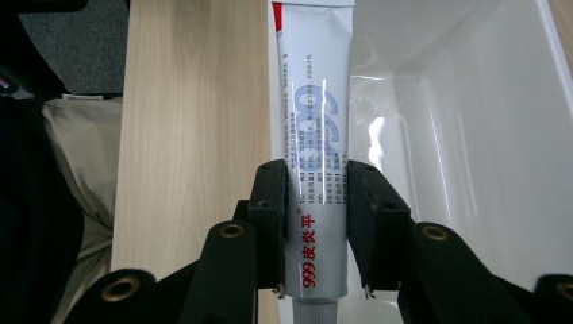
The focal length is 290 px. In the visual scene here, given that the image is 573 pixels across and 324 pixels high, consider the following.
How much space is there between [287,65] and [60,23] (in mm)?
1367

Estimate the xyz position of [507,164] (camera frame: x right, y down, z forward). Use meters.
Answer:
(0.167, 0.002, 0.219)

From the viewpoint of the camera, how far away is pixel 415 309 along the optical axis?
0.061m

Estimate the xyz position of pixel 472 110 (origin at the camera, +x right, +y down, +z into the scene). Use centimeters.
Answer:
(16.3, -4.6, 25.6)

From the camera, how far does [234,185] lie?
28.3 centimetres

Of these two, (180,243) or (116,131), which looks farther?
(116,131)

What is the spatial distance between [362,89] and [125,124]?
0.809 feet

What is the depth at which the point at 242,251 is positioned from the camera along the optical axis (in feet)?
0.197

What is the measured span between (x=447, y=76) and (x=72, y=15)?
4.331ft

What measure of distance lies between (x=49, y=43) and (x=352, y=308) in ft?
4.350

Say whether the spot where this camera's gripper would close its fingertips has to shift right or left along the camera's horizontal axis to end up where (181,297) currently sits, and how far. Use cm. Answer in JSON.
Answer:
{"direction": "left", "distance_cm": 3.0}

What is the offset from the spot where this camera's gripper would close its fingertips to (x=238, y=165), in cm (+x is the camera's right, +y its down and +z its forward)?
(-5.5, -0.3, 17.6)

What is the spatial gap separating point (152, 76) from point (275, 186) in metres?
0.284

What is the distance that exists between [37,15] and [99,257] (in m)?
1.175

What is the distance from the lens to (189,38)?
12.69 inches

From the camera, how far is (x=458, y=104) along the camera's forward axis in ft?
0.903

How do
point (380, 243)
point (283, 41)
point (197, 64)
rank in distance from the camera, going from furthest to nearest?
point (197, 64) → point (283, 41) → point (380, 243)

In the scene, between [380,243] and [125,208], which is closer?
[380,243]

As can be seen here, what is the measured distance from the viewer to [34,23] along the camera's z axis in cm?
106.4

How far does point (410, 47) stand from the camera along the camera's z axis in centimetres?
27.3

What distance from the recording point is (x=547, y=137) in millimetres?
185

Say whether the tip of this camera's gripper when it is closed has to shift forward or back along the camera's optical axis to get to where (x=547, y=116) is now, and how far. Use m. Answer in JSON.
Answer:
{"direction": "forward", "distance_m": 0.073}

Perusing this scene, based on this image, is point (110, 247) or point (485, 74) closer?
point (485, 74)

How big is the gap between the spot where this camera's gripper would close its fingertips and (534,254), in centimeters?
18.6

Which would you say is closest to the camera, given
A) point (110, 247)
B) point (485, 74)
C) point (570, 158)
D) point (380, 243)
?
point (380, 243)

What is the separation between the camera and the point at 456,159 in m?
0.284

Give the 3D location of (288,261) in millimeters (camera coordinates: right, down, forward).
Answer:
(1, 29, 86)
